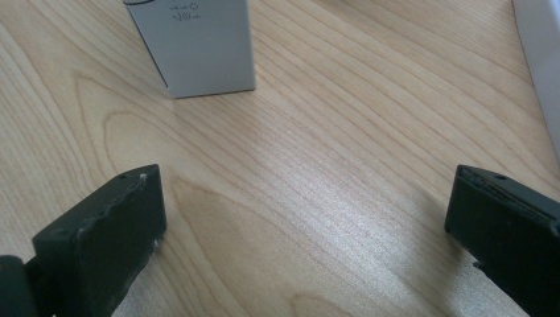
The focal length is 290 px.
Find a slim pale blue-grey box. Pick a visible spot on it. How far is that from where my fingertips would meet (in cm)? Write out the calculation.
Where the fingertips would meet: pixel (302, 175), depth ≈ 11.2 cm
Slim pale blue-grey box: pixel (194, 31), depth ≈ 9.3 cm
Ahead = object depth − fingertip depth = 9.3 − 11.2 = -1.9 cm
Right of the fingertips ≈ -3.7 cm
Down from the fingertips ≈ -4.8 cm
Total distance = √(ahead² + right² + down²) = √((-1.9)² + (-3.7)² + (-4.8)²) = 6.4 cm
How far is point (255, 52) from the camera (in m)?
0.13
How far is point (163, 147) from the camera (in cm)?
11.1
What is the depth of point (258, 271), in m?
0.09
